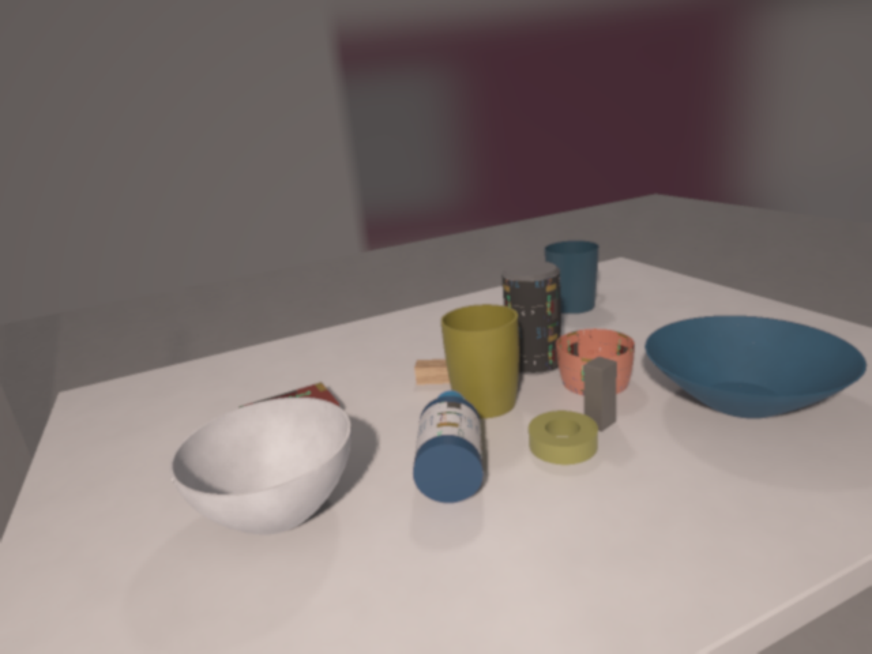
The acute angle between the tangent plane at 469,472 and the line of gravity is 0°.
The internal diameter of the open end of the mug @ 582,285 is 0.076m.
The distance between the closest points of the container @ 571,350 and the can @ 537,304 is 0.008m.
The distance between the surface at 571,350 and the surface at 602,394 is 0.139m.
